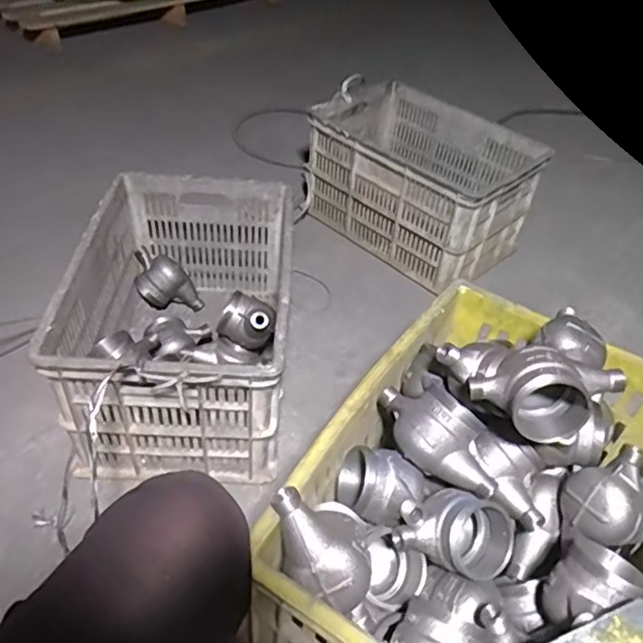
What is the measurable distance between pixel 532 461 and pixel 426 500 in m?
0.132

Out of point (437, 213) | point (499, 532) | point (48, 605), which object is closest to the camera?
point (48, 605)

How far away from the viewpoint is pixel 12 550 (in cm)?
82.7

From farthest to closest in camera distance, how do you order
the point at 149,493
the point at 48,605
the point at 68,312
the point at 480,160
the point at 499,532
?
the point at 480,160, the point at 68,312, the point at 499,532, the point at 149,493, the point at 48,605

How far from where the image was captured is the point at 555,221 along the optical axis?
4.825 feet

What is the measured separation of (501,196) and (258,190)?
1.592 ft

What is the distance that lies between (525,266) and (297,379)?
2.179ft

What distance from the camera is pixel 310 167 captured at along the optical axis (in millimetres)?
1395

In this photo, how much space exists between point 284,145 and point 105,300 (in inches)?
36.24

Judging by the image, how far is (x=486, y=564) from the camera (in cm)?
62.4

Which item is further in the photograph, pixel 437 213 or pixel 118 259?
pixel 437 213

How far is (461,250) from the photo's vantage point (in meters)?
1.197

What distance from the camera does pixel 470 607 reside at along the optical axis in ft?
1.951

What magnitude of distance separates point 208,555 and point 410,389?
412 millimetres

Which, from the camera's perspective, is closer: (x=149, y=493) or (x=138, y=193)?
(x=149, y=493)

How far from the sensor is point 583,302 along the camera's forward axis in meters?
1.323

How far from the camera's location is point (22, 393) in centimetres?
100.4

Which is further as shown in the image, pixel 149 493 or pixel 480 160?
pixel 480 160

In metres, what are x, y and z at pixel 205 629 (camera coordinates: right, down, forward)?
(-0.078, 0.206, 0.396)

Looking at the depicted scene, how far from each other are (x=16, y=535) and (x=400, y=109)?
1.206 meters

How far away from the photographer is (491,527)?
652 mm

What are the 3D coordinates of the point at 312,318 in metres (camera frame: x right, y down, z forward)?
(-0.019, -0.007, 1.214)

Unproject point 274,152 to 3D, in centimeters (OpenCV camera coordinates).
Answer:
(-13.7, -49.8, 173.0)
